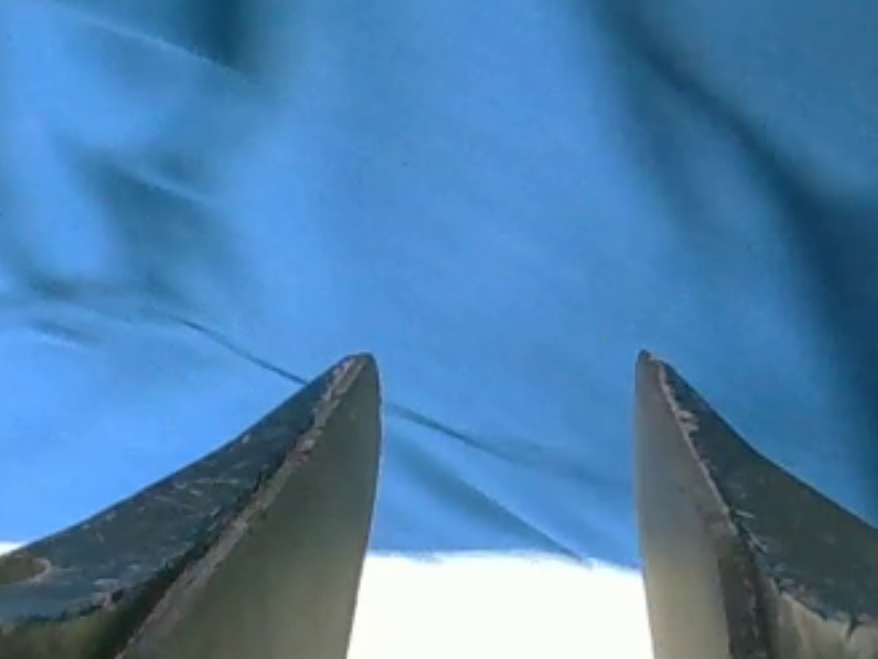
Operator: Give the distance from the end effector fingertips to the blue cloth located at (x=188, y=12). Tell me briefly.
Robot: I'd put it at 0.153 metres.
